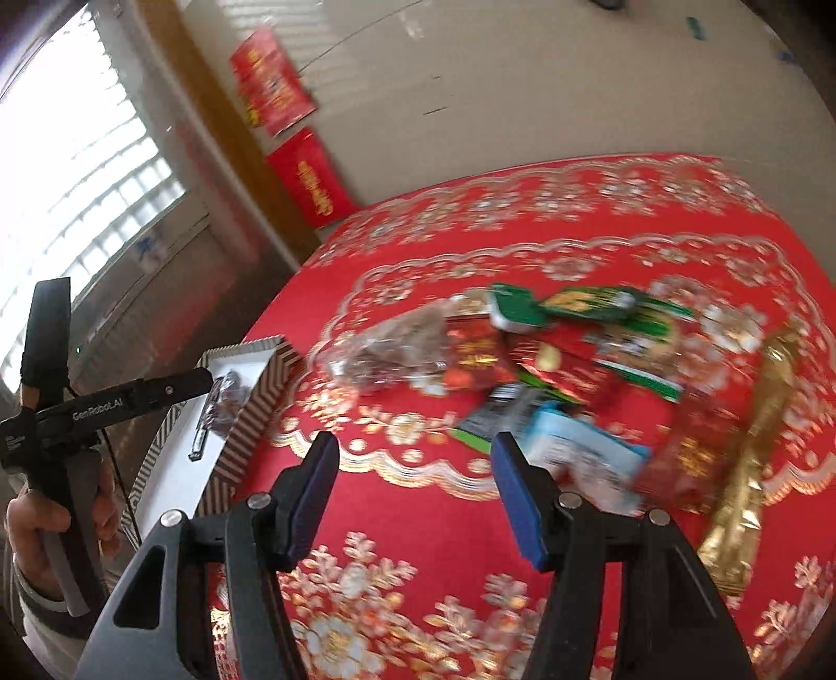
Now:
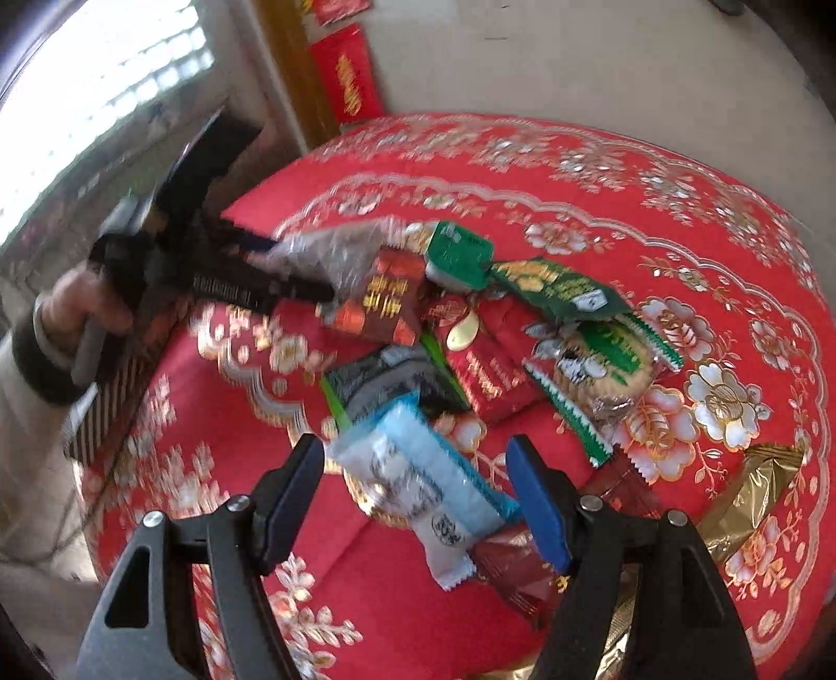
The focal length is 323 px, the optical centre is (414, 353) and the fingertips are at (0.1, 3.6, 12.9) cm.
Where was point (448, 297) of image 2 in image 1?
[518, 339]
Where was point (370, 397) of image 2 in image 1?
[512, 424]
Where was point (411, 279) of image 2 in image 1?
[489, 335]
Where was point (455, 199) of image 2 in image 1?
[474, 264]
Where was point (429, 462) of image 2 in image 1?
[585, 439]
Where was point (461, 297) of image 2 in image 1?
[527, 335]
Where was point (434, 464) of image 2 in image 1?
[588, 439]
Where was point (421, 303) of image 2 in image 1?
[504, 349]
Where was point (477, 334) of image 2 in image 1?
[560, 354]
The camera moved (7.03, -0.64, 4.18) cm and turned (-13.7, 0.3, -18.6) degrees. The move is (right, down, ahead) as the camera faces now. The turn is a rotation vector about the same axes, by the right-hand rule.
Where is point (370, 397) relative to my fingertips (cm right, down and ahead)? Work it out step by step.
In image 1: (512, 424)
Lens distortion: small
Corrected for the turn = (512, 424) rotated by (13.7, -0.3, 18.6) degrees = (492, 373)
Disparity in x = 492 - 370 = 122 px
Pixels from centre = 492 - 414 = 78 px
Depth = (focal length * move right - pixels from centre * move ahead) / disparity = (323 * 7.03 - 78 * 4.18) / 122 = (2270.69 - 326.04) / 122 = 1944.65 / 122 = 15.9 cm
Right of the camera = (x - centre x) * depth / focal length = (370 - 414) * 15.9 / 323 = -2.2 cm
Down from the camera = (y - centre y) * depth / focal length = (397 - 353) * 15.9 / 323 = 2.2 cm
Offset = (right, down, depth) - fingertips = (-2.2, 2.2, 15.9) - (0.1, 3.6, 12.9) = (-2.3, -1.4, 3.0) cm
Between the fingers? no
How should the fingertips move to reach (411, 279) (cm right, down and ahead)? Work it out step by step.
In image 1: (489, 335)
Lens distortion: small
Corrected for the turn = (489, 335) rotated by (13.7, -0.3, 18.6) degrees = (504, 282)
Disparity in x = 504 - 411 = 93 px
Pixels from centre = 504 - 414 = 90 px
Depth = (focal length * move right - pixels from centre * move ahead) / disparity = (323 * 7.03 - 90 * 4.18) / 93 = (2270.69 - 376.2) / 93 = 1894.49 / 93 = 20.4 cm
Right of the camera = (x - centre x) * depth / focal length = (411 - 414) * 20.4 / 323 = -0.2 cm
Down from the camera = (y - centre y) * depth / focal length = (279 - 353) * 20.4 / 323 = -4.7 cm
Offset = (right, down, depth) - fingertips = (-0.2, -4.7, 20.4) - (0.1, 3.6, 12.9) = (-0.3, -8.3, 7.5) cm
Between the fingers? no
